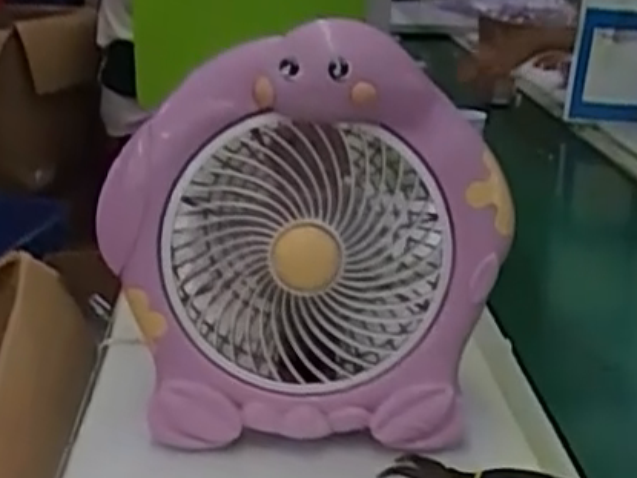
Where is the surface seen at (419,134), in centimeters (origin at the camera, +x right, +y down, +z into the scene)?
(6.5, -6.7, 62.4)

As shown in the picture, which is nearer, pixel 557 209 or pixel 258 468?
pixel 258 468

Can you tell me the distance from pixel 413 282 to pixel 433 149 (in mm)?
88

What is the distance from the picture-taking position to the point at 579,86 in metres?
1.71

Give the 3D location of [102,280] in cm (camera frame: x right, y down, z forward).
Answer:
(-46.4, 8.9, 206.9)

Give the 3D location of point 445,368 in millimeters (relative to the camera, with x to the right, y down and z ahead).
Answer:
(85, 86, 647)

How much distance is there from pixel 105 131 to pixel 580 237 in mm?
1627

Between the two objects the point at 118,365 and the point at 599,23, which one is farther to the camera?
the point at 599,23

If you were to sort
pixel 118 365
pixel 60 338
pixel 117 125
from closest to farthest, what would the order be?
1. pixel 118 365
2. pixel 60 338
3. pixel 117 125

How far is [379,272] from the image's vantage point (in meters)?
0.65

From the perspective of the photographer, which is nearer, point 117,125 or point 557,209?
point 557,209

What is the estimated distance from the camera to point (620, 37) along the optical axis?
150.3cm

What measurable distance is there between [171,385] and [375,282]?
0.502 feet

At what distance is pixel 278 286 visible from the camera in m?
0.63

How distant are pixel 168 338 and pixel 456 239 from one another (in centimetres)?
20.4

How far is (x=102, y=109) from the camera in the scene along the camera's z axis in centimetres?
270.2

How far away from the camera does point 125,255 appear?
2.145ft

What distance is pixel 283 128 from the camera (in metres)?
0.61

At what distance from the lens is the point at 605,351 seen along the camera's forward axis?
163.2cm

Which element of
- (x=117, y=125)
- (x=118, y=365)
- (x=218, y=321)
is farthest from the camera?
(x=117, y=125)

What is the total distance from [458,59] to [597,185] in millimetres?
799

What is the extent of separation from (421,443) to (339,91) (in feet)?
0.78

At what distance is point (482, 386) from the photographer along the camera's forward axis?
71.5 centimetres
